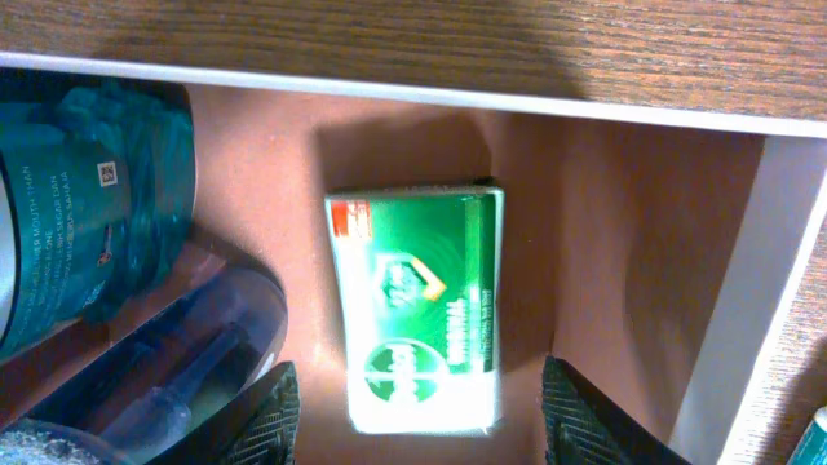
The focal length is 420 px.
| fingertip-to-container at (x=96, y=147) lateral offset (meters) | left by 0.09 |
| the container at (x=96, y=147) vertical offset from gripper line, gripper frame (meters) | up by 0.04 |
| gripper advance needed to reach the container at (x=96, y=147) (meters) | 0.04 |
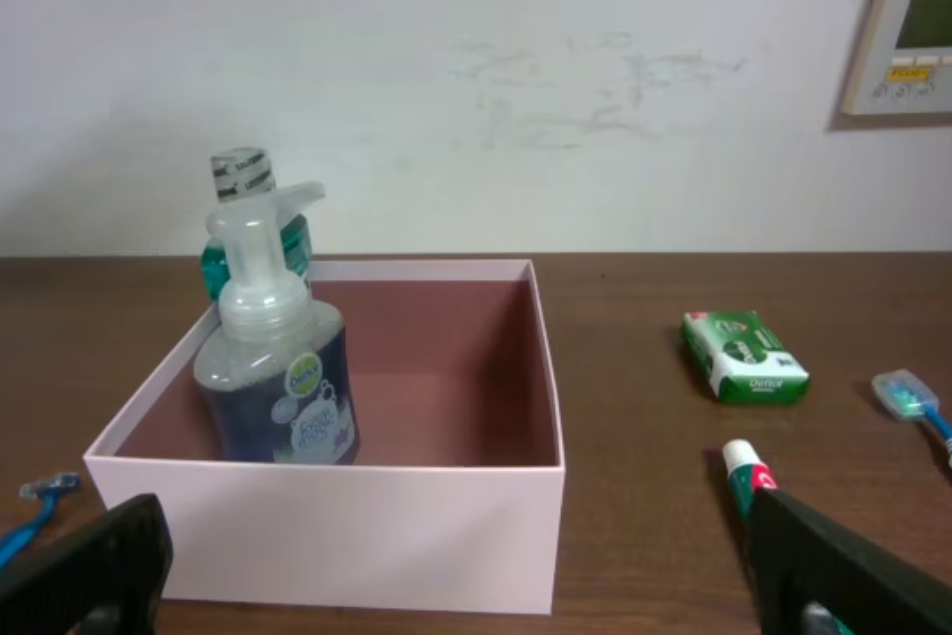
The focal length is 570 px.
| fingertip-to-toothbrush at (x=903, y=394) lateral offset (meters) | right by 0.30 |
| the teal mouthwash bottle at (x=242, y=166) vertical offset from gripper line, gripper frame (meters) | up by 0.02 |
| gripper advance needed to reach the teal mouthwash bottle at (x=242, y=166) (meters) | 0.23 |
